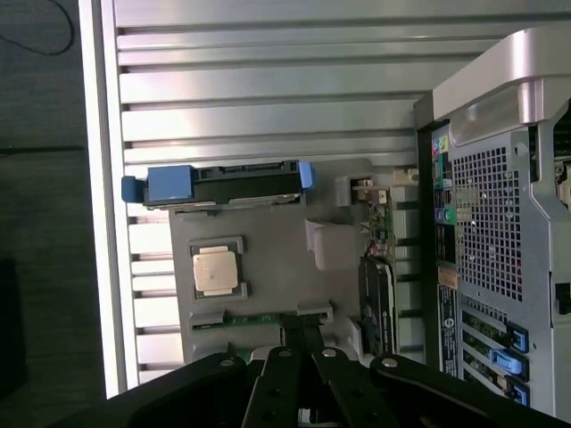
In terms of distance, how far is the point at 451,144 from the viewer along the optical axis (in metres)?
0.327

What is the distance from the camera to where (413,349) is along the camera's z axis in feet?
1.271

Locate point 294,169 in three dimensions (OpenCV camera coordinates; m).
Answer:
(0.006, -0.031, 0.223)

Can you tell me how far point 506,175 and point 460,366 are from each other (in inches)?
8.67

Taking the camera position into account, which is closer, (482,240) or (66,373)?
(482,240)

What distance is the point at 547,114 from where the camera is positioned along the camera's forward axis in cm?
21.6

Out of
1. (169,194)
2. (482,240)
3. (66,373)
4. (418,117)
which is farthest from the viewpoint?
(66,373)

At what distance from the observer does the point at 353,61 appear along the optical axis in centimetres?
37.8

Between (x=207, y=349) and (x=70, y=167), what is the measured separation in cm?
111.0

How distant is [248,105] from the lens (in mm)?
375

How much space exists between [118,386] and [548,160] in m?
0.442

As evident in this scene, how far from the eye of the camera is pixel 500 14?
0.379 meters

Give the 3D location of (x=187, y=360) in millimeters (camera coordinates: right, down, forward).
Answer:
(-103, 152, 372)

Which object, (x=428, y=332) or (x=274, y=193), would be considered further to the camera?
(x=428, y=332)

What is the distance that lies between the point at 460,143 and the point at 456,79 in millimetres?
56

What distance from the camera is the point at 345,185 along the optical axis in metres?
0.337

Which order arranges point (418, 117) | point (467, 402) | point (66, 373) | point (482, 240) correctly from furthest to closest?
point (66, 373) → point (418, 117) → point (482, 240) → point (467, 402)

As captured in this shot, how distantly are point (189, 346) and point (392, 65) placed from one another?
373 millimetres

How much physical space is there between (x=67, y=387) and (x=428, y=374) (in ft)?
4.843

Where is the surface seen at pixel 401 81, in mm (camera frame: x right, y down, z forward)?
(127, -148, 379)

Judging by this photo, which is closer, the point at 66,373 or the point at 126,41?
the point at 126,41

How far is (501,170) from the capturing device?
0.843ft

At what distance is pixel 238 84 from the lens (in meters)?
0.374
